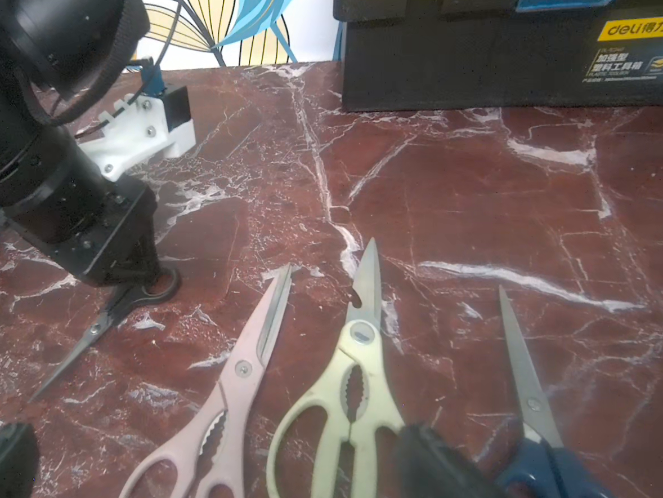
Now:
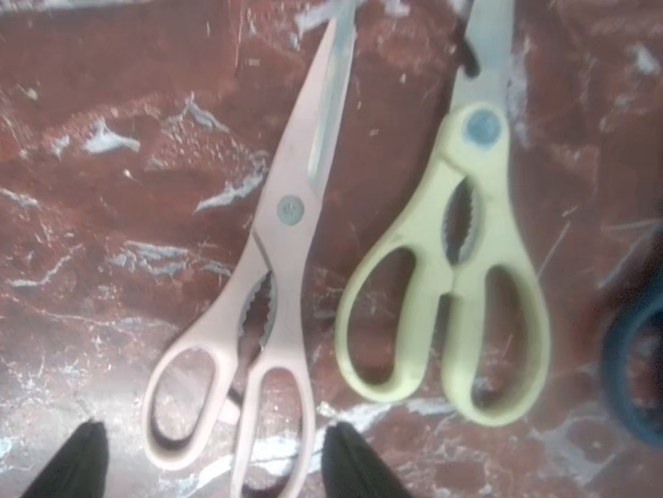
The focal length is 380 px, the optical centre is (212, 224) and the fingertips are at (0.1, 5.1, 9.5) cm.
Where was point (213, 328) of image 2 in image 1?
[180, 444]
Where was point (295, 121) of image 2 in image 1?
[251, 321]
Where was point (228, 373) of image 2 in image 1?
[184, 482]
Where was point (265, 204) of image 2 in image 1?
[228, 364]
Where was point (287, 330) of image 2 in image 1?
[231, 451]
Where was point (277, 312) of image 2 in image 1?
[226, 437]
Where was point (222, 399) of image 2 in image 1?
out of view
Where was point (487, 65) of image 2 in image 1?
[366, 302]
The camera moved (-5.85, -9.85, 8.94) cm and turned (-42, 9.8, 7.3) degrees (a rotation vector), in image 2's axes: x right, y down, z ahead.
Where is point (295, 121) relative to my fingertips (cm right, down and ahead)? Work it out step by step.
Same point in image 1: (251, 321)
Lens distortion: small
Corrected for the turn = (251, 321) rotated by (42, -9.8, -7.3) degrees = (177, 23)
Shift in x = 177 − 295 = -118 px
Pixels from centre = 177 − 212 = -35 px
Depth = (focal length × move right − pixels from centre × move ahead) ÷ shift = (380 × (-5.85) − (-35) × 8.94) ÷ (-118) = (-2223 − (-312.9)) ÷ (-118) = -1910.1 ÷ (-118) = 16.2 cm
Right of the camera ≈ 3.6 cm
Down from the camera ≈ -4.1 cm
From the fingertips = (right, down, depth) − fingertips = (3.6, -4.1, 16.2) − (0.1, 5.1, 9.5) = (3.5, -9.2, 6.7) cm
Between the fingers? no
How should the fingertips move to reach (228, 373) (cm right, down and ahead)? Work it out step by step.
Same point in image 1: (184, 482)
Lens distortion: small
Corrected for the turn = (184, 482) rotated by (42, -9.8, -7.3) degrees = (137, 179)
Shift in y = 179 − 373 = -194 px
Pixels from centre = 179 − 224 = -45 px
Depth = (focal length × move down − pixels from centre × move ahead) ÷ shift = (380 × (-9.85) − (-45) × 8.94) ÷ (-194) = (-3743 − (-402.3)) ÷ (-194) = -3340.7 ÷ (-194) = 17.2 cm
Right of the camera ≈ 0.7 cm
Down from the camera ≈ 6.3 cm
From the fingertips = (right, down, depth) − fingertips = (0.7, 6.3, 17.2) − (0.1, 5.1, 9.5) = (0.6, 1.2, 7.7) cm
Between the fingers? no
